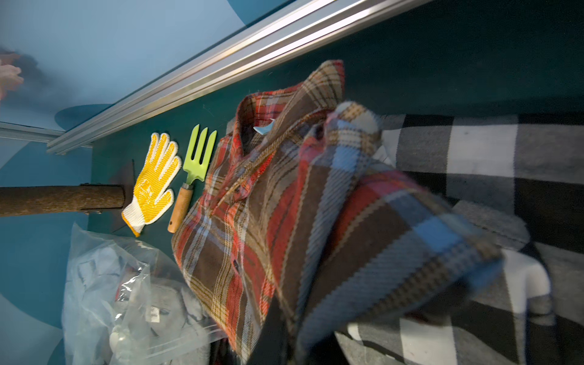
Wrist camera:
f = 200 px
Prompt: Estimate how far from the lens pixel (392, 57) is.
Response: Roughly 0.226 m.

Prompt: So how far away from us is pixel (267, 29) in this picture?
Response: Roughly 0.211 m.

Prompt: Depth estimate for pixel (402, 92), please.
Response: Roughly 0.217 m.

